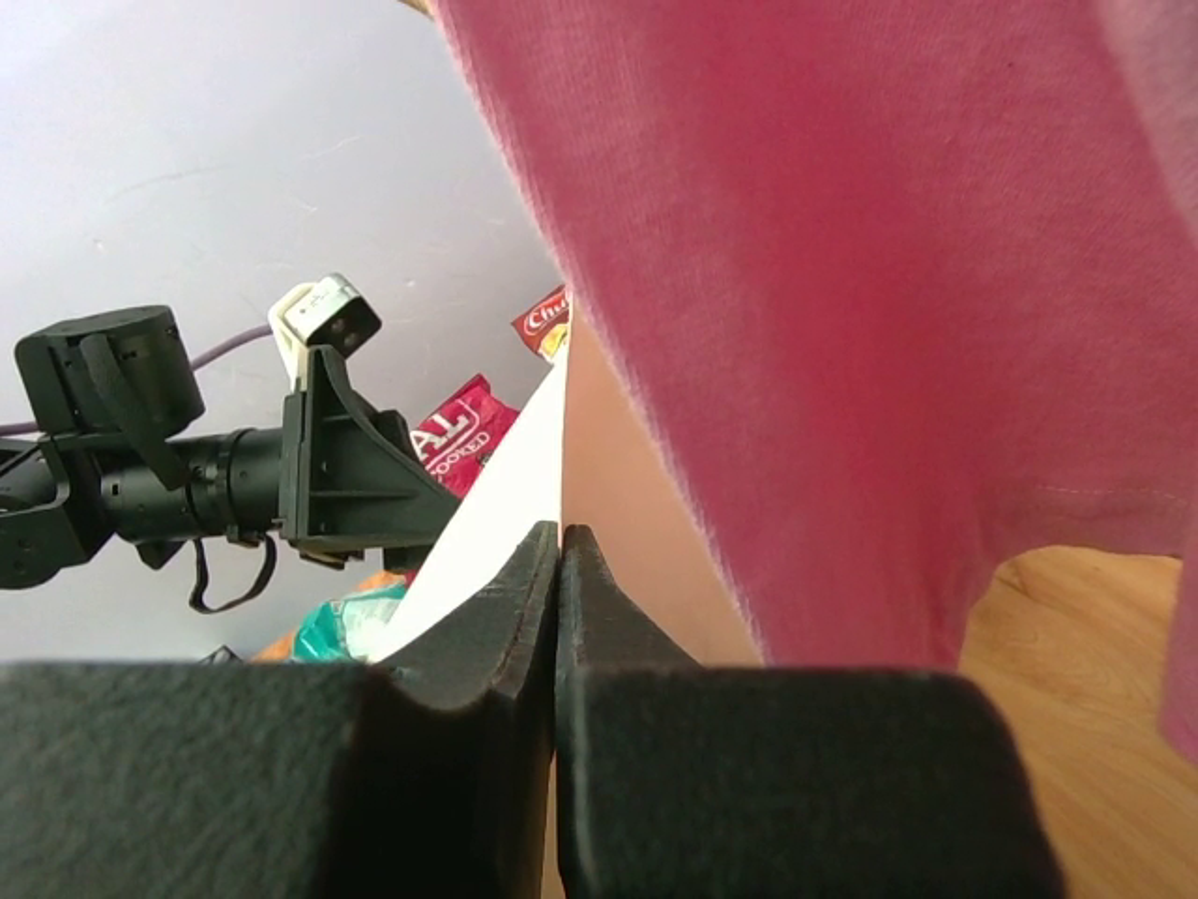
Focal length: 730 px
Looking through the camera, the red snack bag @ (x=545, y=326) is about 64.5 centimeters away.
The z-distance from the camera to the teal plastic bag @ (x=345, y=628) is 58.1 centimeters.
